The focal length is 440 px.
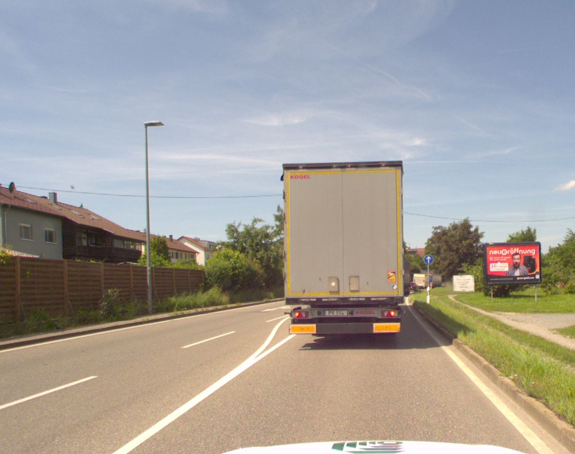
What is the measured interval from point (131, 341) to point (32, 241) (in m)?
33.4

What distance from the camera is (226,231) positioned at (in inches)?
1424

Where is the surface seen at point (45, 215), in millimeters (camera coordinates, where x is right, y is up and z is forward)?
(-20213, 668, 42060)

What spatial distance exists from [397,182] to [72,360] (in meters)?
7.35

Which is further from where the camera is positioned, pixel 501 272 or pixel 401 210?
pixel 501 272

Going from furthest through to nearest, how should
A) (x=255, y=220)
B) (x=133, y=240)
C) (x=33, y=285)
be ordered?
1. (x=133, y=240)
2. (x=255, y=220)
3. (x=33, y=285)

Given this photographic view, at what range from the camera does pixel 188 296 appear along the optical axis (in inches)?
924

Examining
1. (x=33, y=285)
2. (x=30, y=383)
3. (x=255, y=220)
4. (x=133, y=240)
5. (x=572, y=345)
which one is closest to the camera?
(x=30, y=383)

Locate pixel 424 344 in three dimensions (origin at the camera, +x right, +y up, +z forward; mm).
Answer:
(3000, -2507, 8902)

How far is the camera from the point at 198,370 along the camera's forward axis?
7.46 m

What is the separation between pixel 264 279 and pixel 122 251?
69.2ft

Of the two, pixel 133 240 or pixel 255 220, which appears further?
pixel 133 240

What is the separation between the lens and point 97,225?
1892 inches

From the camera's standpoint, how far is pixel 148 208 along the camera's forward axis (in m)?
20.0

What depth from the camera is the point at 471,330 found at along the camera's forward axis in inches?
380

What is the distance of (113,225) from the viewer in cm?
5412

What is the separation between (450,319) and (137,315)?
40.7 ft

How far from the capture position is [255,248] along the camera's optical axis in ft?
114

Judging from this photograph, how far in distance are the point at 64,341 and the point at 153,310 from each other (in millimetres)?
7973

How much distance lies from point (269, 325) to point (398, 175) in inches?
300

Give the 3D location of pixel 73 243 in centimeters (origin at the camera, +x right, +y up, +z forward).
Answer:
(-1884, -177, 4371)

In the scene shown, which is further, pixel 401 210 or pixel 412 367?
pixel 401 210

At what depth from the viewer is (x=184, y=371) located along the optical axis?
24.7ft
